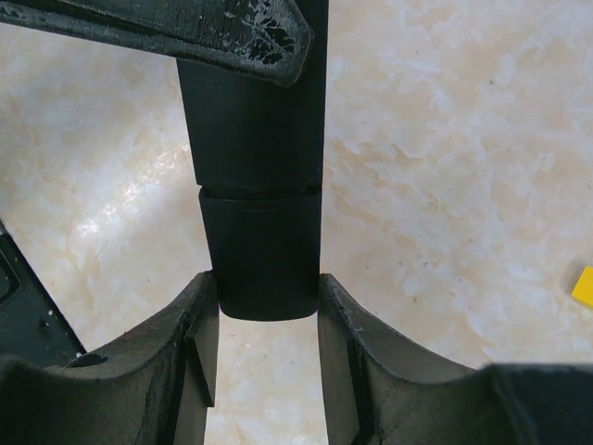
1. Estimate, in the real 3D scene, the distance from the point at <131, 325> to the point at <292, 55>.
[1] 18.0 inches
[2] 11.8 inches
2
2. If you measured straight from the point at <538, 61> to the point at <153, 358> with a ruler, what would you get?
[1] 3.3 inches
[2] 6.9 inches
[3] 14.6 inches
3
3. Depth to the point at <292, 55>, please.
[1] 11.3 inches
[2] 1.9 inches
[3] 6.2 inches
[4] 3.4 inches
4
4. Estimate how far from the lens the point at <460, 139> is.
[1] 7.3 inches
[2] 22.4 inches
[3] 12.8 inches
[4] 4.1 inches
3
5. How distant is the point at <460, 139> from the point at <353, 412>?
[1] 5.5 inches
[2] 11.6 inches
2
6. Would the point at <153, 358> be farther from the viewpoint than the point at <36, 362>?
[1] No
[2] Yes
1
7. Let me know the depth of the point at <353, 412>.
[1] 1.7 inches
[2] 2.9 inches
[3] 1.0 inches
2
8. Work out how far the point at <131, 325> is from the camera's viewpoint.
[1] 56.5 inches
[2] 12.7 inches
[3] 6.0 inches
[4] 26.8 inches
2
